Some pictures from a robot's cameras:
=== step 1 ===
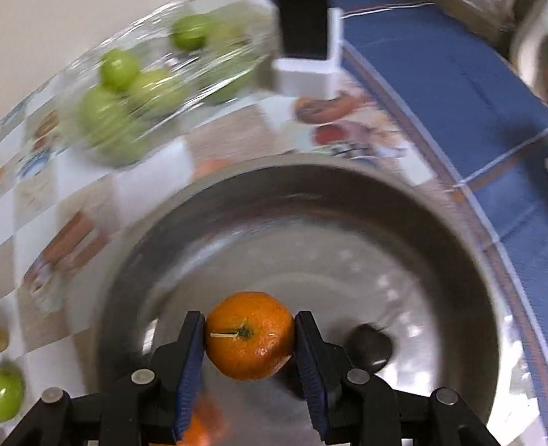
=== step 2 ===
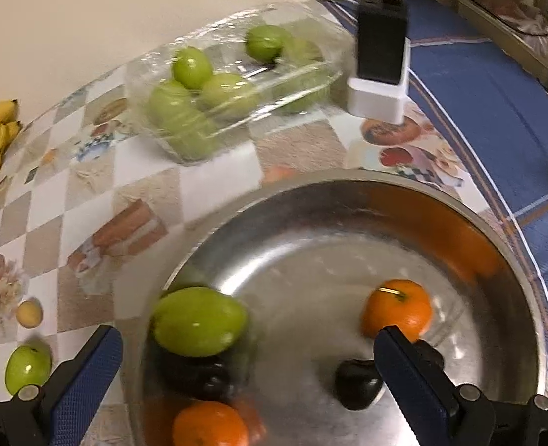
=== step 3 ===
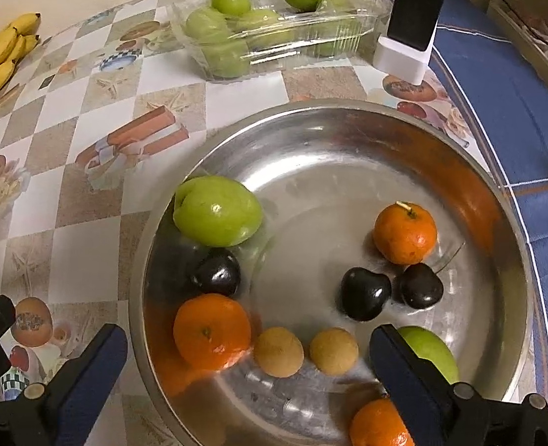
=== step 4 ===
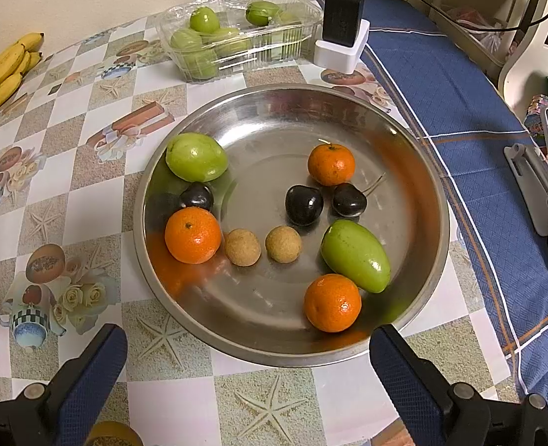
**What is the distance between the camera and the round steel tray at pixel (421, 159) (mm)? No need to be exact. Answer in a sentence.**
From the lens, the round steel tray at pixel (421, 159) is about 222 millimeters away.

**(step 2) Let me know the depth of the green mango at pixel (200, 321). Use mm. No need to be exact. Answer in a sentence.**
The green mango at pixel (200, 321) appears at a camera distance of 140 millimeters.

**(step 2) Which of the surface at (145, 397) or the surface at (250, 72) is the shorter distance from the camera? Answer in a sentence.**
Of the surface at (145, 397) and the surface at (250, 72), the one in front from the camera's view is the surface at (145, 397).

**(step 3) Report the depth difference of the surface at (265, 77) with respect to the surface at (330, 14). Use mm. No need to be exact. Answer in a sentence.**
Relative to the camera, the surface at (265, 77) is deeper than the surface at (330, 14) by 40 millimeters.

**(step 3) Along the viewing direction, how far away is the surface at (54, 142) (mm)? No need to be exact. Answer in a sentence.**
The surface at (54, 142) is at a depth of 231 millimeters.

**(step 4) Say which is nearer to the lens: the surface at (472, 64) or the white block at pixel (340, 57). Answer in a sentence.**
Of the surface at (472, 64) and the white block at pixel (340, 57), the one in front from the camera's view is the white block at pixel (340, 57).

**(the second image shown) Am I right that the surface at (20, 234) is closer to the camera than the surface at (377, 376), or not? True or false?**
False.

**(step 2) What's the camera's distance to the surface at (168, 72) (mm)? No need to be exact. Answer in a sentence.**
Seen from the camera, the surface at (168, 72) lies at a depth of 264 millimeters.

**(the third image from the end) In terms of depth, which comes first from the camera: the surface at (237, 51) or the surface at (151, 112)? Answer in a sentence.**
Between the surface at (237, 51) and the surface at (151, 112), the one closer to the camera is the surface at (151, 112).

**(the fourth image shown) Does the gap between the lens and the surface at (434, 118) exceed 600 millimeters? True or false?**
False.

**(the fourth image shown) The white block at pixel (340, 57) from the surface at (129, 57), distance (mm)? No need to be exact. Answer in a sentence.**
The segment joining the white block at pixel (340, 57) and the surface at (129, 57) has a length of 290 millimeters.

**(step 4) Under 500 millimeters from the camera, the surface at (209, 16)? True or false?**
True.

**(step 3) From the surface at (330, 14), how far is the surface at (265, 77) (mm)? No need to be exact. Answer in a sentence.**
The actual distance between the surface at (330, 14) and the surface at (265, 77) is close to 80 millimeters.

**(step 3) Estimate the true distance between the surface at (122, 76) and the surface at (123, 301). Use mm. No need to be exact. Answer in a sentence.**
The distance from the surface at (122, 76) to the surface at (123, 301) is 225 millimeters.

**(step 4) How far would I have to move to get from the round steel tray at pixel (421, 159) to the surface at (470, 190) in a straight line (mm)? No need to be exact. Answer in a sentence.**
Measured in 3D, the distance from the round steel tray at pixel (421, 159) to the surface at (470, 190) is 76 millimeters.

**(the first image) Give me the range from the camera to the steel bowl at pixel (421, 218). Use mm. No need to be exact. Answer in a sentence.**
Looking through the camera, the steel bowl at pixel (421, 218) is about 154 millimeters away.

